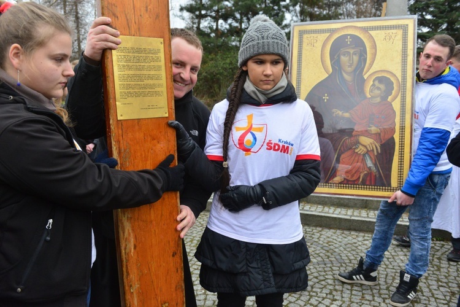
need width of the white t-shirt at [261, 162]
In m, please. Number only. 0.47
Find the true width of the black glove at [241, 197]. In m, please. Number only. 0.09
